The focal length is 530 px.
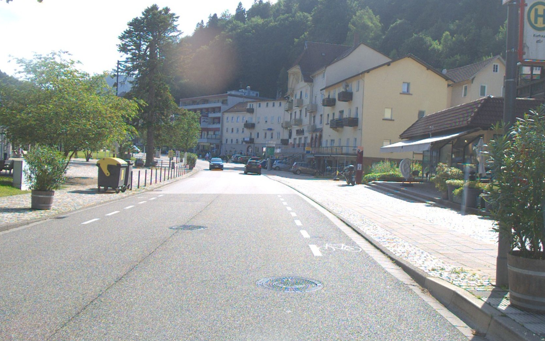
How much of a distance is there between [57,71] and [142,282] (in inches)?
837

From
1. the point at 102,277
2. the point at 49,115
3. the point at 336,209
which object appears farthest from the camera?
the point at 49,115

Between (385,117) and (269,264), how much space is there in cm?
5901

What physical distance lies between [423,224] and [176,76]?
4577 centimetres

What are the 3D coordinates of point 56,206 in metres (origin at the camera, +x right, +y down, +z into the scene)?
(-6.63, 1.05, 16.51)

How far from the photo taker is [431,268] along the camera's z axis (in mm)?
7428

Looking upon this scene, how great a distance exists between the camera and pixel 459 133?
24400mm

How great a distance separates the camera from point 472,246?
986 cm

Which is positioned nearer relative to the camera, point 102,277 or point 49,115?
point 102,277

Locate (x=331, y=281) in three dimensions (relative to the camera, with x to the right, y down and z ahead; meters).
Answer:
(0.77, 1.36, 6.84)

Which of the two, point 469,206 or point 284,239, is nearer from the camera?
point 284,239

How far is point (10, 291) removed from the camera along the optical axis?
619 cm

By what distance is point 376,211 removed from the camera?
16.9 metres

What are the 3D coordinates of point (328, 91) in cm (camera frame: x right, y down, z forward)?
(837, -1121, 7863)

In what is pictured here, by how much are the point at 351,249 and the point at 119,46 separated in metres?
52.7

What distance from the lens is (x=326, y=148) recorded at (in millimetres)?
69851

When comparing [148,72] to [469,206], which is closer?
[469,206]

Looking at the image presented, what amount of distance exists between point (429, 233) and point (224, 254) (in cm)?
508

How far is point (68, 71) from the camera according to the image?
2748cm

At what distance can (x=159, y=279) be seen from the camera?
22.3ft

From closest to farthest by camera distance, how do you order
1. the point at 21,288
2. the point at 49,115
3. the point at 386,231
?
the point at 21,288, the point at 386,231, the point at 49,115

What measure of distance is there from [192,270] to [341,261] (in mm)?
2342

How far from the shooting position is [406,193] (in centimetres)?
2619
